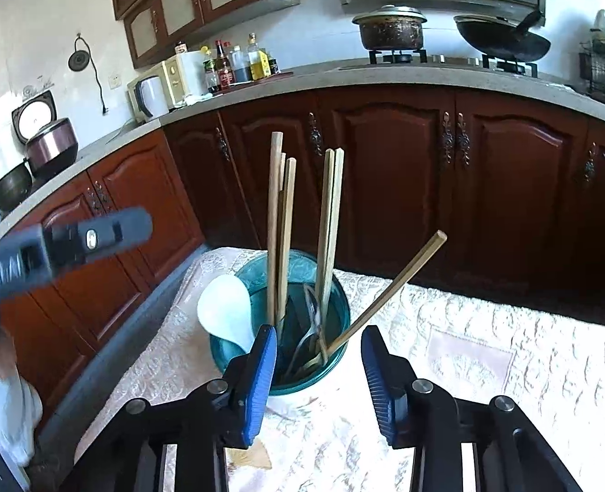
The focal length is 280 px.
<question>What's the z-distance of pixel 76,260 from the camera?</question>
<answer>3 inches</answer>
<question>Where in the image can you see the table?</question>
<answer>515,376</answer>
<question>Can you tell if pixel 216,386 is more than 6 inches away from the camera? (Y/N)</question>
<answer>N</answer>
